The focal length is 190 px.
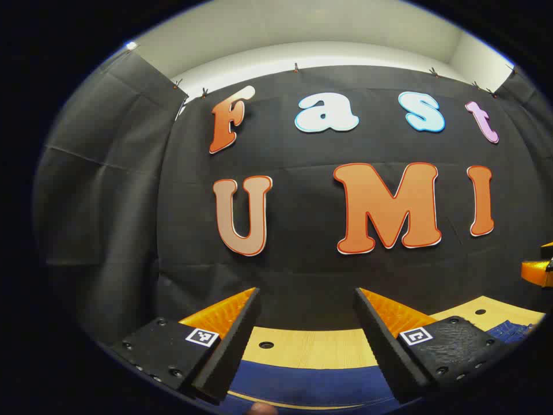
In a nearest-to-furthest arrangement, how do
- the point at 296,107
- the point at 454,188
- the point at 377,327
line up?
the point at 377,327 → the point at 454,188 → the point at 296,107

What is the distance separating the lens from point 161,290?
676mm

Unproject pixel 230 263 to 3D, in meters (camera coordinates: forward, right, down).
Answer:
(0.734, -0.203, 0.265)

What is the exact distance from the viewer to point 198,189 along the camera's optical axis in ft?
2.550

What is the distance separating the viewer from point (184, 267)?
2.440ft

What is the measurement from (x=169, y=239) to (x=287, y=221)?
56.5cm

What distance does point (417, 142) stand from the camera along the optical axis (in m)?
0.434

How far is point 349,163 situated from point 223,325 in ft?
1.918

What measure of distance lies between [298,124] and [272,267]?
612mm

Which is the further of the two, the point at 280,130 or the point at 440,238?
the point at 280,130

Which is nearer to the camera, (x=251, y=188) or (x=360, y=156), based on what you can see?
(x=360, y=156)

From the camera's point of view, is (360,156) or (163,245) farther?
(163,245)

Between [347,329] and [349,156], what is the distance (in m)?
0.794

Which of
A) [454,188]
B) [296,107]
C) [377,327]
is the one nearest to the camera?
[377,327]

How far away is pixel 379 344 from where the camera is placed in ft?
0.201

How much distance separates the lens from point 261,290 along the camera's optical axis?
2.200 feet

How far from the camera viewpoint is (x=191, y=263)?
0.750m

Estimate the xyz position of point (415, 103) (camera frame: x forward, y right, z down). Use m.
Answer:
(0.397, 0.446, -0.418)

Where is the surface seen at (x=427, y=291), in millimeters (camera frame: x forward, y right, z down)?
(440, 538, 356)

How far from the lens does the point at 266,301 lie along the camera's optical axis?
2.194 feet

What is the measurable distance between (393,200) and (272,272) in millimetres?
517

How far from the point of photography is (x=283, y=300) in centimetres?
64.5

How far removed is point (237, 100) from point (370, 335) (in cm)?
98.3
